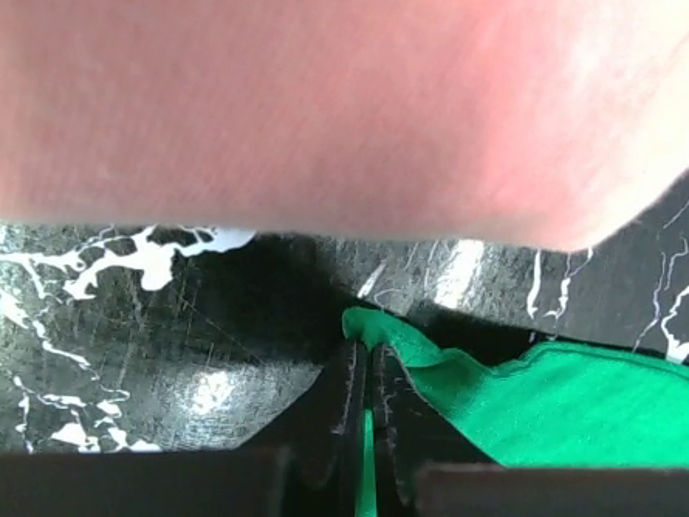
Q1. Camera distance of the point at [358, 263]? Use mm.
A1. 143 mm

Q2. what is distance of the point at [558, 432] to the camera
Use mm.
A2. 179 mm

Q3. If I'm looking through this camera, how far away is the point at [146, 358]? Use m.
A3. 0.138 m

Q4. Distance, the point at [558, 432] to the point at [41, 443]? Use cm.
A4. 14.1 cm

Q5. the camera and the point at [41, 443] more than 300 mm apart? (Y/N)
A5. N

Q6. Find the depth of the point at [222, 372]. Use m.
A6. 0.144 m

